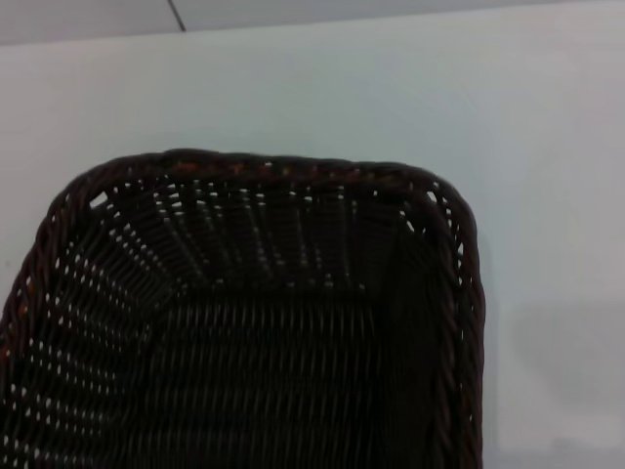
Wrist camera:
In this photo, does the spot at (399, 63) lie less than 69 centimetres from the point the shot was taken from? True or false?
true
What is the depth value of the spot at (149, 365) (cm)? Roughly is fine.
34
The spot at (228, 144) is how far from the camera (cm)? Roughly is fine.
43
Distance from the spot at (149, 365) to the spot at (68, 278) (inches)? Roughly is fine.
3
